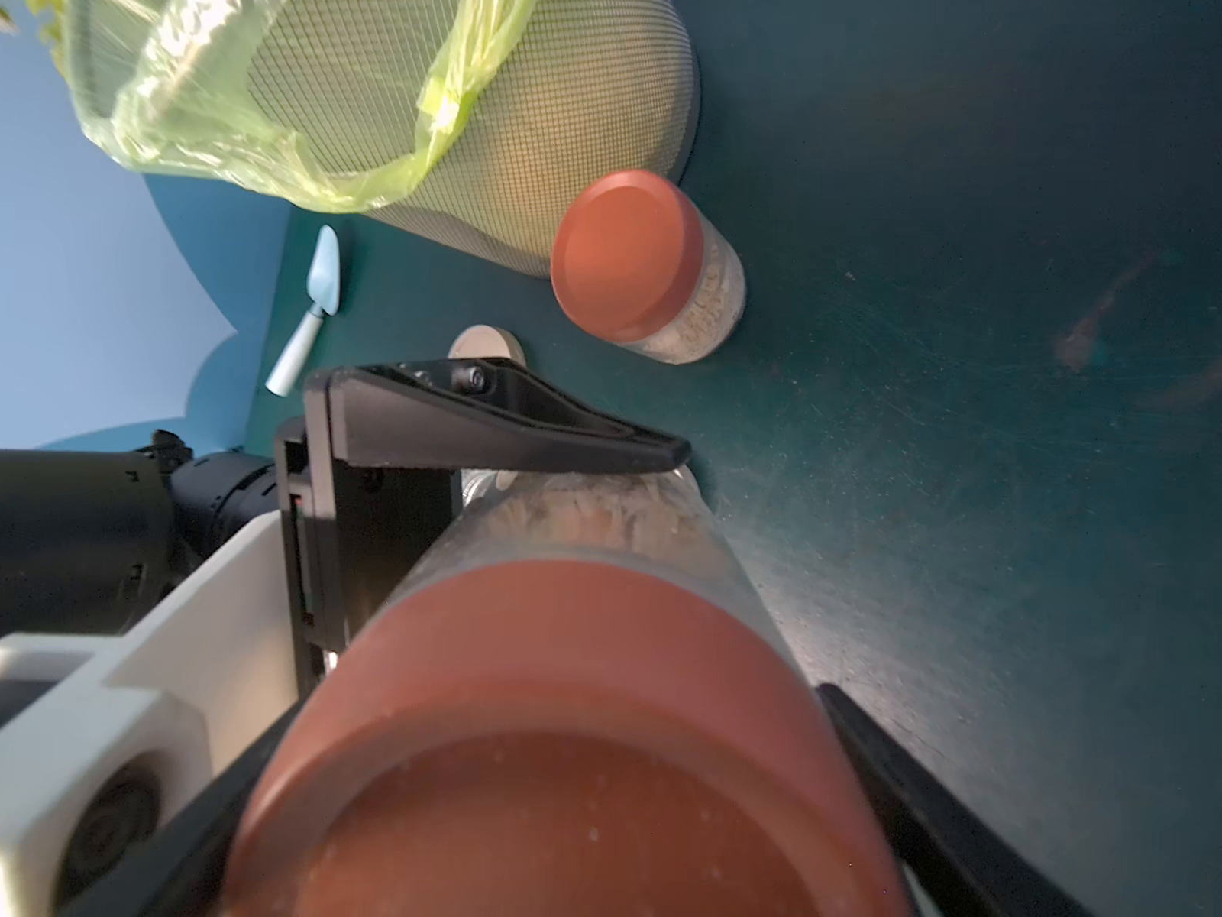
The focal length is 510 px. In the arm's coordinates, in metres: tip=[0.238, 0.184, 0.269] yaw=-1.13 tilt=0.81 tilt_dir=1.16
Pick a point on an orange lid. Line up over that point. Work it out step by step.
Orange lid: at (626, 246)
Going straight down, the gripper lands at: (557, 722)
Gap right in the picture ≈ -0.058 m (measured in the arm's xy plane; from this camera angle, the point appears right of the landing spot)
Gap up in the picture ≈ 0.156 m
Picture right, in the arm's axes = (cos(yaw), sin(yaw)) = (cos(-1.13), sin(-1.13)) = (0.427, -0.904)
Picture up, in the arm's axes = (-sin(yaw), cos(yaw)) = (0.904, 0.427)
Move = gap right * picture right + gap up * picture up = -0.058 * (0.427, -0.904) + 0.156 * (0.904, 0.427) = (0.116, 0.119) m
Goal = tip + move = (0.238, 0.184) + (0.116, 0.119) = (0.354, 0.303) m
Distance to move = sqrt(0.116^2 + 0.119^2) = 0.166 m
Lined up already (within 0.02 m)? 0.166 >= 0.02, so no
